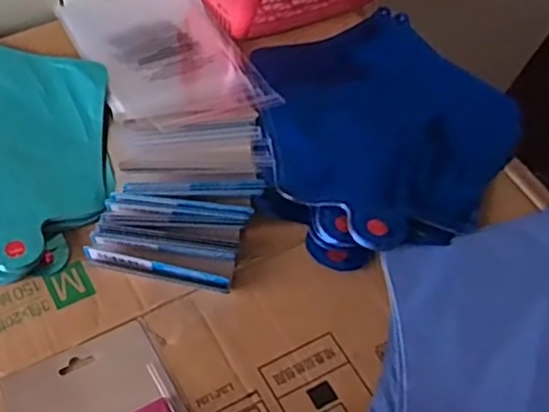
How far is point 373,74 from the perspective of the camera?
2.175 ft

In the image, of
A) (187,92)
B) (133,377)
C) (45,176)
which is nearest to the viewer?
(133,377)

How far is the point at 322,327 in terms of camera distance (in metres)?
0.523

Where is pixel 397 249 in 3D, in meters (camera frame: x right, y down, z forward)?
(0.095, 0.037, 0.562)

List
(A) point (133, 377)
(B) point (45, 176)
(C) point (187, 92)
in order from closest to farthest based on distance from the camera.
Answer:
(A) point (133, 377) → (B) point (45, 176) → (C) point (187, 92)

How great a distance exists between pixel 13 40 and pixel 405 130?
1.273 ft

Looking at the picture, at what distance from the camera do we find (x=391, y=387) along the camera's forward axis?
0.508 m

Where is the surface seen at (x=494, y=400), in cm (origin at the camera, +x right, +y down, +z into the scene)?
(15.6, 14.5, 52.1)

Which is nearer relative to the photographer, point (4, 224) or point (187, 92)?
point (4, 224)

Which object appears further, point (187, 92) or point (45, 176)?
point (187, 92)

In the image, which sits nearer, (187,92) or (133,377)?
(133,377)

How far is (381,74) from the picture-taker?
26.20 inches

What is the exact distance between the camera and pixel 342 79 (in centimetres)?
65.5

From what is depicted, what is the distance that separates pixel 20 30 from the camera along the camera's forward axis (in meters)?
0.653

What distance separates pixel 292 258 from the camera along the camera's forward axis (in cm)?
54.7

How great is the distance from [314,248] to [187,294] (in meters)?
0.113

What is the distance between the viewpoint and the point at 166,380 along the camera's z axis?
0.471 metres

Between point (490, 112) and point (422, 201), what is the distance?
0.394 ft

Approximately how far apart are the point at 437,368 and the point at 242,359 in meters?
0.145

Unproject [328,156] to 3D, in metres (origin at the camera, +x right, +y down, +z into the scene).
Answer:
(0.042, -0.042, 0.597)

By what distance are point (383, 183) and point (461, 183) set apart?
0.218ft

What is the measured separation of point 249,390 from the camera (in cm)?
48.5

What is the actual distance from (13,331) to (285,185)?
0.836 feet
